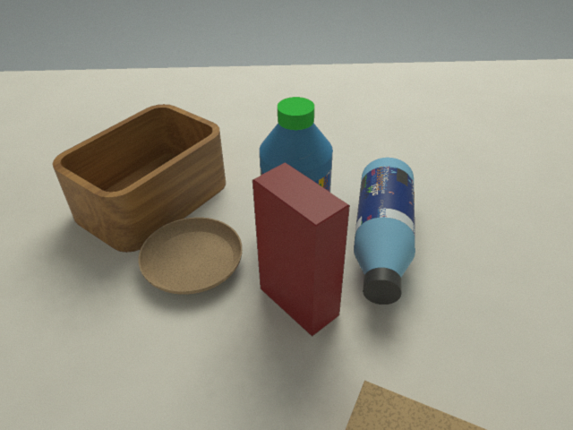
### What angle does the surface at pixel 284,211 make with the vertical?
Roughly 0°

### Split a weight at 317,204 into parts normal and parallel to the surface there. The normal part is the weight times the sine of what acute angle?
Roughly 90°

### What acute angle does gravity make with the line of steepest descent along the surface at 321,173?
Roughly 0°

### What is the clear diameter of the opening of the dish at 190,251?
Roughly 8.9 cm

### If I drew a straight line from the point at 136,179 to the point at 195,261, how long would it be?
Roughly 14.3 cm

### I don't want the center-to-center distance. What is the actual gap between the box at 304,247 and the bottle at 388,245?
Roughly 1.8 cm

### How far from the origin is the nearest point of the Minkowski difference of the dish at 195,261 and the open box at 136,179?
Roughly 0.4 cm

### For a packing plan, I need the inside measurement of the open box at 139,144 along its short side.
Roughly 8.6 cm

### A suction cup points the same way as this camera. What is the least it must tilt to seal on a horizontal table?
Roughly 49°

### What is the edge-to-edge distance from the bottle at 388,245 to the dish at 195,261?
Roughly 9.8 cm

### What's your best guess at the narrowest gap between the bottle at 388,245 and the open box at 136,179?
Roughly 14.4 cm

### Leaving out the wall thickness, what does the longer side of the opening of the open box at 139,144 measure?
Roughly 13.1 cm

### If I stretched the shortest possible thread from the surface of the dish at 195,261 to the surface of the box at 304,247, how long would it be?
Roughly 2.5 cm

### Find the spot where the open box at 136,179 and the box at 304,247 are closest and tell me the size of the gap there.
Roughly 12.0 cm

